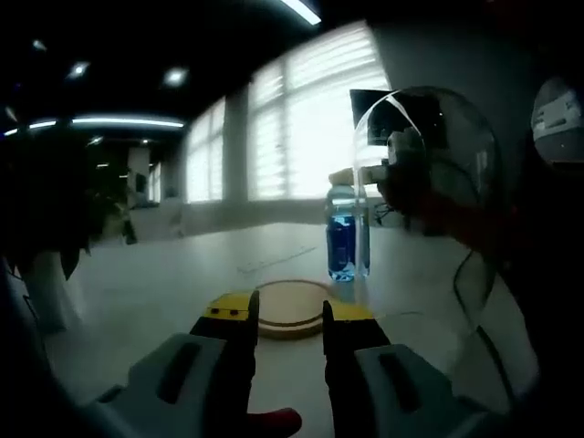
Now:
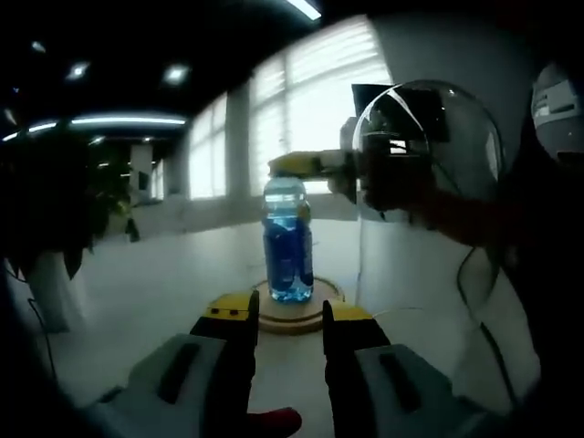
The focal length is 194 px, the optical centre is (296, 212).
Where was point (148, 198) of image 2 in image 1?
[145, 201]
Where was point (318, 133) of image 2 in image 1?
[315, 139]
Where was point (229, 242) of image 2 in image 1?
[227, 246]
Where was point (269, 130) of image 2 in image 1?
[267, 134]
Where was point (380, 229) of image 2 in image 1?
[377, 234]
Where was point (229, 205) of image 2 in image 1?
[226, 209]
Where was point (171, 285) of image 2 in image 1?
[168, 288]
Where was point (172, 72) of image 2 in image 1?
[172, 75]
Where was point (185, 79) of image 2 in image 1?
[184, 82]
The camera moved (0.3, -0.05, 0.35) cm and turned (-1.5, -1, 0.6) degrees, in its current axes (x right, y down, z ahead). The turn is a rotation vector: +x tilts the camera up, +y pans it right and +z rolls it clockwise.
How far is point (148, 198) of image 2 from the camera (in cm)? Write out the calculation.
Match in image 1: (145, 201)
Lens distortion: too large to triangulate
Estimated depth ≈ 305.9 cm
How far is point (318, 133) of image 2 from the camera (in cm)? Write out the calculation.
Match in image 1: (315, 139)
Lens distortion: small
With the camera's turn undone = (315, 139) rotated by (1.5, 1, -0.6) degrees = (318, 133)
Disparity in x = 318 − 318 = 0 px, too small to triangulate
Estimated depth ≈ 171.3 cm
